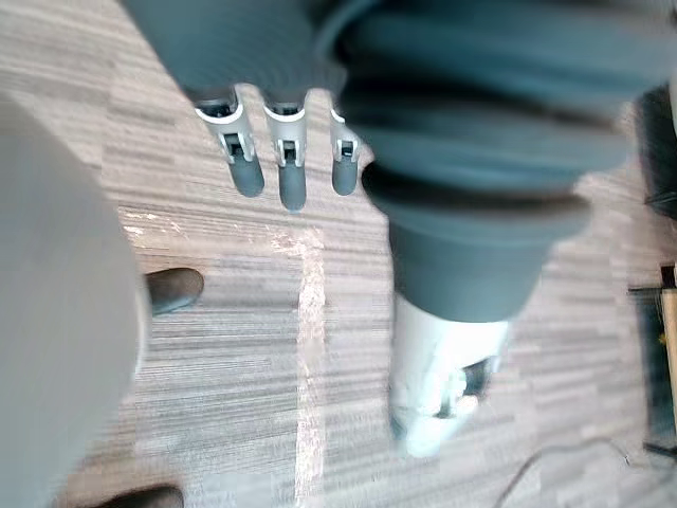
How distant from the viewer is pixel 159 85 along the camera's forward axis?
0.570 m

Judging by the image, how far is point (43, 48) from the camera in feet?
1.653

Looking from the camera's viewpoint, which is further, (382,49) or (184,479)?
(184,479)

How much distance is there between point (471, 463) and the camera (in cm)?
76.2

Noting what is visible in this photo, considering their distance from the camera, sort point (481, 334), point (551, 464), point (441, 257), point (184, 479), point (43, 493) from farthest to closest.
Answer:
point (551, 464), point (184, 479), point (43, 493), point (481, 334), point (441, 257)

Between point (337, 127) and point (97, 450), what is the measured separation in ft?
1.946

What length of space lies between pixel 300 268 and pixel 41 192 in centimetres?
51.6

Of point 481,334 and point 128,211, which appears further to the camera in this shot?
point 128,211

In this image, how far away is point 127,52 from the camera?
55.6cm

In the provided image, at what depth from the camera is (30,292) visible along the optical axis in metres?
0.114

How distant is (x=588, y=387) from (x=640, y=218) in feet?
2.655

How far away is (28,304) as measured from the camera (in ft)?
0.372

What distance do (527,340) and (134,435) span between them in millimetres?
932

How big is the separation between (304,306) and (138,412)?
12.19 inches

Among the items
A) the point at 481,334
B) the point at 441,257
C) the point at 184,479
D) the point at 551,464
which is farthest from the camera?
the point at 551,464

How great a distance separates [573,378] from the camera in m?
0.977

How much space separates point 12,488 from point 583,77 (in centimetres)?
20.5

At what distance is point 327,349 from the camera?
25.28 inches

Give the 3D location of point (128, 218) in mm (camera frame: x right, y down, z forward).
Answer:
(-351, -71, 519)

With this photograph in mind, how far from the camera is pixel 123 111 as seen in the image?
0.539 m

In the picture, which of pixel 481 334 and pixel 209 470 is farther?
pixel 209 470

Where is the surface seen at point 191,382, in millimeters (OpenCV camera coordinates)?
(-256, 199, 533)

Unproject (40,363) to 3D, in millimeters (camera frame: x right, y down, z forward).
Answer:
(-114, 38, 119)
